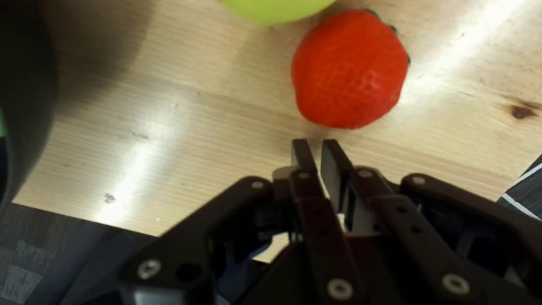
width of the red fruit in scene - 4.3 centimeters
